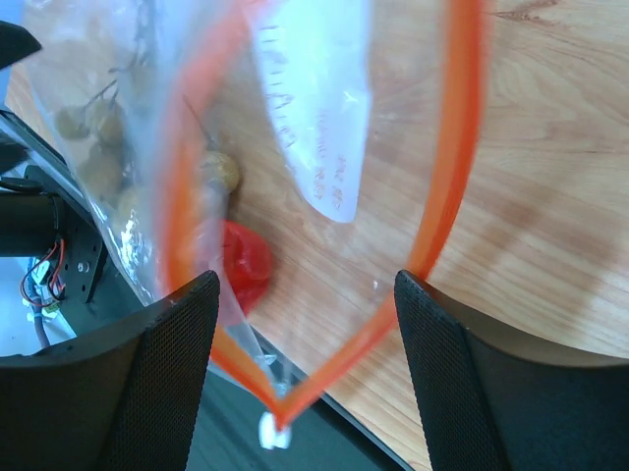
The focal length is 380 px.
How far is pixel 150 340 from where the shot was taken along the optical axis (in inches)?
3.46

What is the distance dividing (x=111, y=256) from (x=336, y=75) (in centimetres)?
24.6

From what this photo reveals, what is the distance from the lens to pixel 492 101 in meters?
0.16

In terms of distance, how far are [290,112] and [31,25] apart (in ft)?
1.43

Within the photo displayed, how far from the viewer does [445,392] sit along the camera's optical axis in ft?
0.33

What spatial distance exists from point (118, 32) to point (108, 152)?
0.368 feet

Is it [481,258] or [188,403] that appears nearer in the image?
[188,403]

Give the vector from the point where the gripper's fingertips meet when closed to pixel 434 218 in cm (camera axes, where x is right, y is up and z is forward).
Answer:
(5.7, 2.7, 2.2)

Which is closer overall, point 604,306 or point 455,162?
point 604,306

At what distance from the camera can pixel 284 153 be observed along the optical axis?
8.94 inches

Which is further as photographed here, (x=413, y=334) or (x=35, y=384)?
(x=413, y=334)

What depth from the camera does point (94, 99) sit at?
360mm

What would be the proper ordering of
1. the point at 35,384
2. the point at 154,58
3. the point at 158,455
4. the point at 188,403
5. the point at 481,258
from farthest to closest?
the point at 154,58 > the point at 481,258 > the point at 188,403 > the point at 158,455 > the point at 35,384

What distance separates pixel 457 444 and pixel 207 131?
24.0 centimetres

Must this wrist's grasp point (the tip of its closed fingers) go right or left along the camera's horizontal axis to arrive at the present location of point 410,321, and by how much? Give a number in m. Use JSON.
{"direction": "right", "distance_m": 0.036}

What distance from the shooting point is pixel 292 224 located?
222mm

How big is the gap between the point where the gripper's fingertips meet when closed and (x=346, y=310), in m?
0.06

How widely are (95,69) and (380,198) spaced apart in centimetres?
33.1

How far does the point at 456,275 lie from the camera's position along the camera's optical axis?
168 millimetres

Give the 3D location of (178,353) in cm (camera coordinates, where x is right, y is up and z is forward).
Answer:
(-3.7, -3.4, 10.6)

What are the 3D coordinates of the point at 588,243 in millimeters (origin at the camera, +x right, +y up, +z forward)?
(104, -4, 141)

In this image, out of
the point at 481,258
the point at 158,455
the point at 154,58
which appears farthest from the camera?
the point at 154,58

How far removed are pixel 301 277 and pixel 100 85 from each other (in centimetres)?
29.0

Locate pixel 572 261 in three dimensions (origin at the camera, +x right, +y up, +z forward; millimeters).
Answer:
(100, -11, 143)

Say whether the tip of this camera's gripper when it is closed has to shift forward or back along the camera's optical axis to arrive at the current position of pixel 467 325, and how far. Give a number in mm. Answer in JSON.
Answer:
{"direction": "back", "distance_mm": 55}

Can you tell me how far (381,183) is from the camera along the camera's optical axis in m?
0.19

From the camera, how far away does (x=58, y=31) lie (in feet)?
1.37
